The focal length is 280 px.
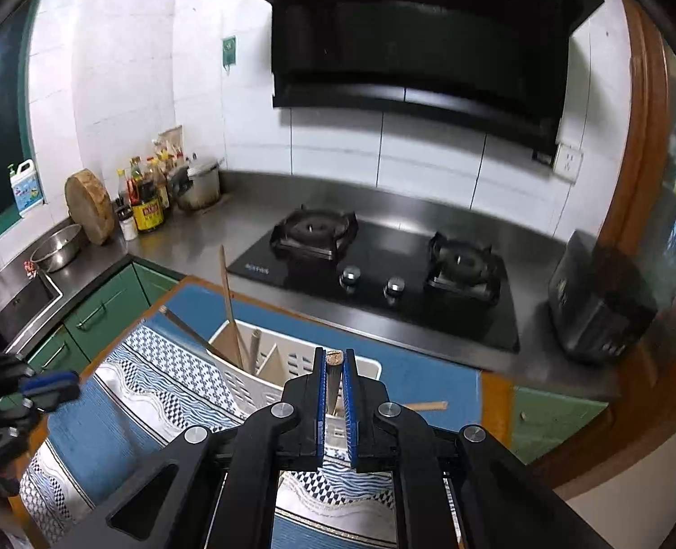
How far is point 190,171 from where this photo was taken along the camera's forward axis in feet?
2.94

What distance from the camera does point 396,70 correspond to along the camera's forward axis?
604 millimetres

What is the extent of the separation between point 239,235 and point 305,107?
0.50 m

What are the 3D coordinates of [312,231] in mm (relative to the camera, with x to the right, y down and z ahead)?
(-71, -120, 775)

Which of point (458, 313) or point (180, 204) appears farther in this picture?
point (180, 204)

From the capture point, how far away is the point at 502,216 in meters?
0.80

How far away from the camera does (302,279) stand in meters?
0.68

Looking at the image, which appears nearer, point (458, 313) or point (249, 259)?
point (458, 313)

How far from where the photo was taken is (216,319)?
52.7 centimetres

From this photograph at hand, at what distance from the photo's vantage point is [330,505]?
0.26 metres

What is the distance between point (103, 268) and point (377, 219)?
0.98 meters

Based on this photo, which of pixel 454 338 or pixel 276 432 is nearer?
pixel 276 432

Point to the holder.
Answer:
(250, 377)

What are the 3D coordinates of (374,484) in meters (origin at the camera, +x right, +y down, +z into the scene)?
(0.050, 0.272, 0.284)

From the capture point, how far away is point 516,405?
40.0 centimetres

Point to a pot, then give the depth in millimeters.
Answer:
(200, 187), 954 millimeters

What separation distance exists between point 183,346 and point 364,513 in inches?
16.63

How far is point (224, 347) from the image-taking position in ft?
1.05

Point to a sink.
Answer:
[16,296]

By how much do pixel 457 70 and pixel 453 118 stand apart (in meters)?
0.15

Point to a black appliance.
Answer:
(602,305)
